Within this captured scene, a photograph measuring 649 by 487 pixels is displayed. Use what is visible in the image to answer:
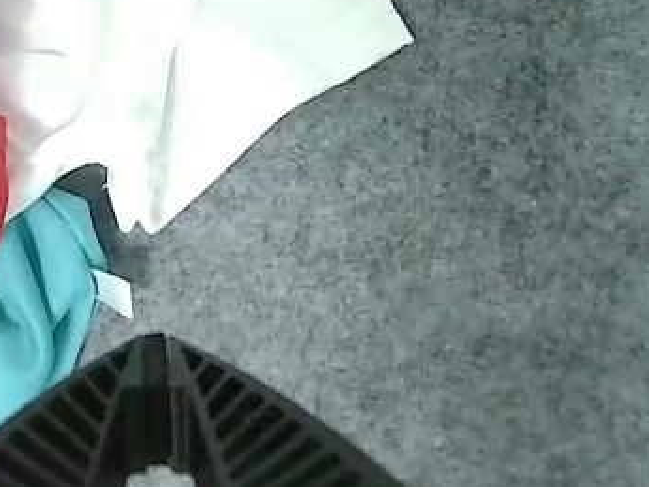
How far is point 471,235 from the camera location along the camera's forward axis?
23.0cm

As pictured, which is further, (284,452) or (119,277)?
(119,277)

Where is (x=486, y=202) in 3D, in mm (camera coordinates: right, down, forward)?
(42, -11, 229)

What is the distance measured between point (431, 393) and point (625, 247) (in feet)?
0.208

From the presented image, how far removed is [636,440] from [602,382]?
1.9cm

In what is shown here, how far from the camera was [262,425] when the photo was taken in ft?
0.344

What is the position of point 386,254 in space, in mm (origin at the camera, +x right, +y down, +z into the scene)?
(16, 3, 229)

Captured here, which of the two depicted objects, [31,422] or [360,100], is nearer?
[31,422]

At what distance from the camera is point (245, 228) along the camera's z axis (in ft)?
0.735

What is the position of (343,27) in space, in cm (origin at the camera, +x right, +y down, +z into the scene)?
(0.5, -5.5, 21.8)

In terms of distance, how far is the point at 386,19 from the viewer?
21.9cm

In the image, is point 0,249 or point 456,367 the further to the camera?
point 456,367

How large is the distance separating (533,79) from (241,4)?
77 millimetres

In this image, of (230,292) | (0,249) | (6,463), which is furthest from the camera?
(230,292)

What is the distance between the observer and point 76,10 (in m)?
0.201

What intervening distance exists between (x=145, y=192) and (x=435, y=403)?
0.097 metres

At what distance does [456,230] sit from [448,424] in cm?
5.3

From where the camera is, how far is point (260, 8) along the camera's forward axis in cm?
21.3

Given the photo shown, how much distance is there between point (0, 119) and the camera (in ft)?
0.641

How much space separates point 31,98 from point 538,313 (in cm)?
14.3

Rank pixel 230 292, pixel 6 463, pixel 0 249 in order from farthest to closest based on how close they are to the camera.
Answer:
pixel 230 292, pixel 0 249, pixel 6 463

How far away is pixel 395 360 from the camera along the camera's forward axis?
234 mm

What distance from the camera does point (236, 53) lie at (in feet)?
0.702
